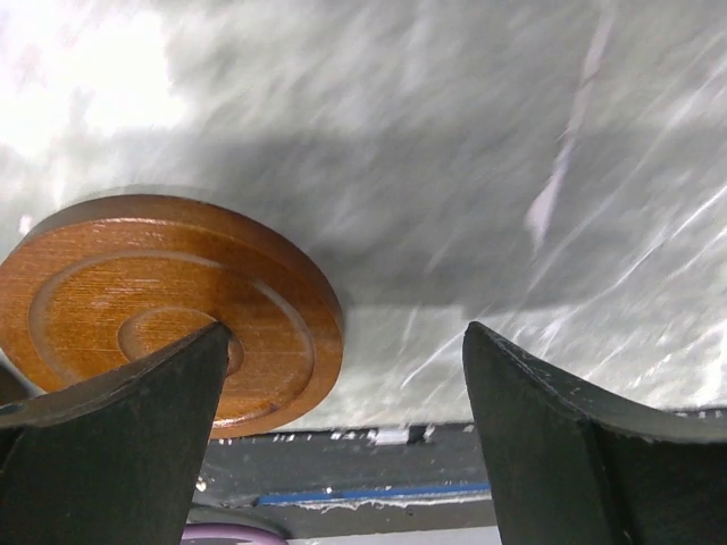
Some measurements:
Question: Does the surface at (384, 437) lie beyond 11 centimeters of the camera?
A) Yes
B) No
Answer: A

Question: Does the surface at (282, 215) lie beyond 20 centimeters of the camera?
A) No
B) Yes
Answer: A

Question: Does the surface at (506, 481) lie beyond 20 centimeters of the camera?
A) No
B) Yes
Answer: A

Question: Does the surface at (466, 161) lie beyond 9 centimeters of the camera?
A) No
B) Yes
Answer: B

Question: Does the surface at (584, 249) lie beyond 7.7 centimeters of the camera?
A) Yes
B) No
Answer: A

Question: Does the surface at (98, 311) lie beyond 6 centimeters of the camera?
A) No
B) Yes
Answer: B

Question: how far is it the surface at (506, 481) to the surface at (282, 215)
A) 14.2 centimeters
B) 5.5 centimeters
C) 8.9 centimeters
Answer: C

